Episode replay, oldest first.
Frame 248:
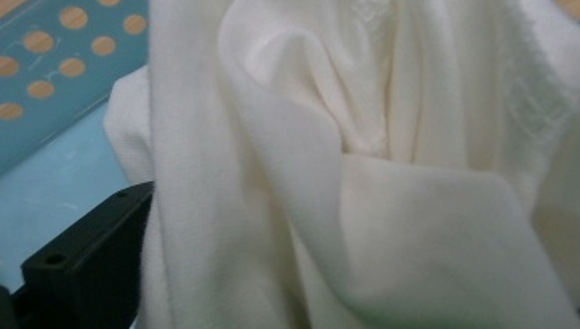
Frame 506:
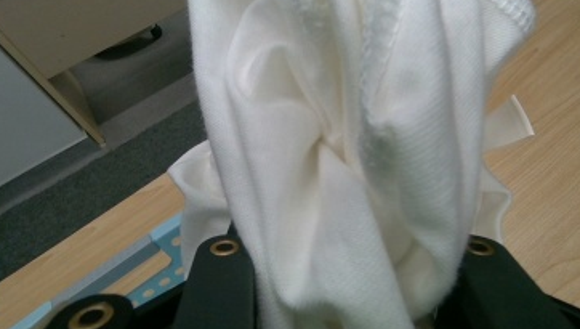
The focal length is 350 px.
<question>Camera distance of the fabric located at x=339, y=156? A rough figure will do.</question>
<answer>8 centimeters</answer>
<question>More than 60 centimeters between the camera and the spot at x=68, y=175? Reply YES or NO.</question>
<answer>YES</answer>
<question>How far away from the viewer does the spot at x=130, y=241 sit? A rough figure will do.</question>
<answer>36 centimeters</answer>
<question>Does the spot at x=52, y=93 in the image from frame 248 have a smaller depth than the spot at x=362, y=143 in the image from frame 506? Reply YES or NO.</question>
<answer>NO</answer>
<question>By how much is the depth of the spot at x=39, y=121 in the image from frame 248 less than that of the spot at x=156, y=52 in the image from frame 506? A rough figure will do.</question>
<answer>166 centimeters</answer>
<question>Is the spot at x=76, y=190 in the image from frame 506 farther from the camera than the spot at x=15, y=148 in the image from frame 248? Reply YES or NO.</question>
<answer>YES</answer>
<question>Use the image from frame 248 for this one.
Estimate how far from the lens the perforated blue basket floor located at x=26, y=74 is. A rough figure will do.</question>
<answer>13 centimeters</answer>
